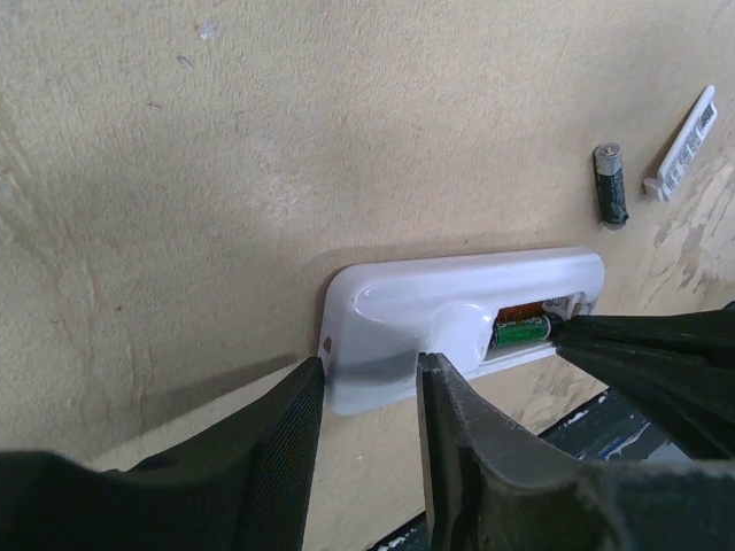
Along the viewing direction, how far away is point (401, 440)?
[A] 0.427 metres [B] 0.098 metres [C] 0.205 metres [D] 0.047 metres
C
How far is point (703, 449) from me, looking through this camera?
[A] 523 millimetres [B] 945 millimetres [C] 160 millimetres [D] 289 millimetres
C
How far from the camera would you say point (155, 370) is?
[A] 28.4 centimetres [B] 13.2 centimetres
B
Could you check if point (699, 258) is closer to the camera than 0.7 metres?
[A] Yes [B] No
A
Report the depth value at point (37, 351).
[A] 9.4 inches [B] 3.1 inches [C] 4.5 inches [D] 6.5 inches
C
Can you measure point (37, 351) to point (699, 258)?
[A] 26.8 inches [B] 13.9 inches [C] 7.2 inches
B
